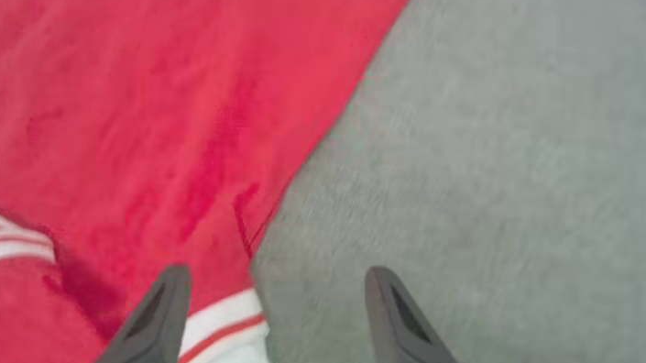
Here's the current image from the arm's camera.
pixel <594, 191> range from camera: 21.4 centimetres
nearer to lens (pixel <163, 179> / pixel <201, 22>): pixel <163, 179>
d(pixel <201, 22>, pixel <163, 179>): 9.1 centimetres
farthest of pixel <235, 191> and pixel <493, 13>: pixel <493, 13>
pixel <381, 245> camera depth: 19.4 centimetres
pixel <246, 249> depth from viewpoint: 18.7 centimetres
